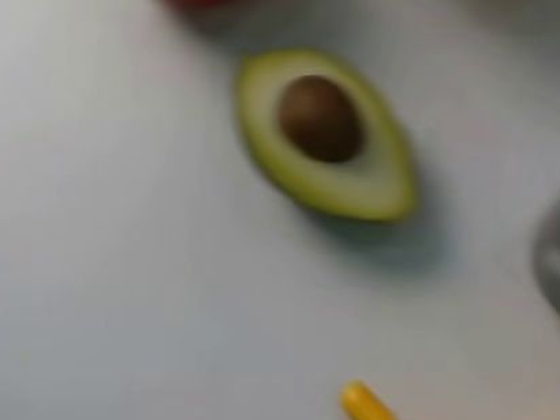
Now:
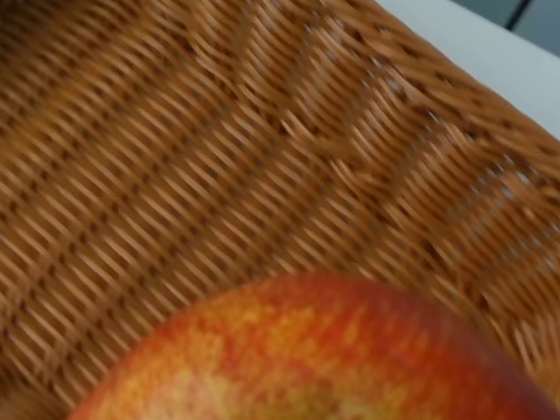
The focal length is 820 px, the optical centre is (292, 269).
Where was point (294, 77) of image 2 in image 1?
out of view
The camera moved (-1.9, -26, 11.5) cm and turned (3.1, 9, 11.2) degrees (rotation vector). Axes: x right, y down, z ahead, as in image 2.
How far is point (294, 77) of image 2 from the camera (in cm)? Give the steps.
In image 1: out of view, so can't triangulate
Depth by eye ≈ 30.9 cm
